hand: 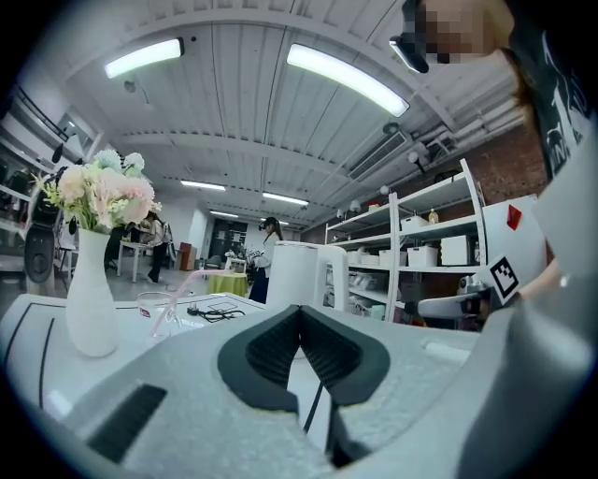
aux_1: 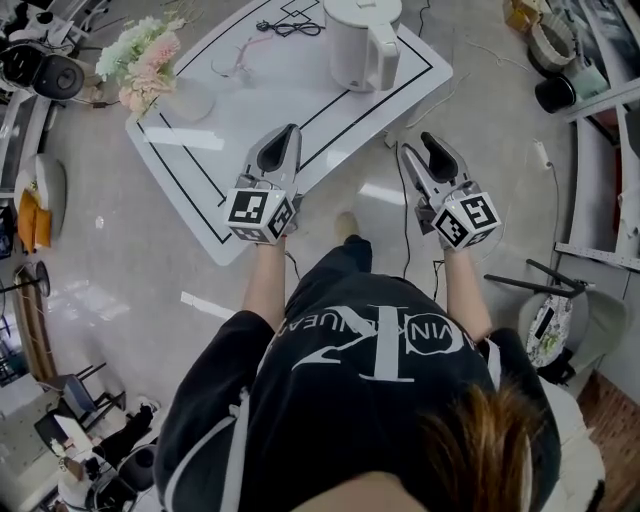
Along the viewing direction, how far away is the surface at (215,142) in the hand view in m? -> 2.1 m
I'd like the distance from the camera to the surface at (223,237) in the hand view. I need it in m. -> 4.7 m
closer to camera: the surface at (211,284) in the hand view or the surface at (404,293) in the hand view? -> the surface at (404,293) in the hand view
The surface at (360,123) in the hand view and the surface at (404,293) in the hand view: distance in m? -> 2.4 m
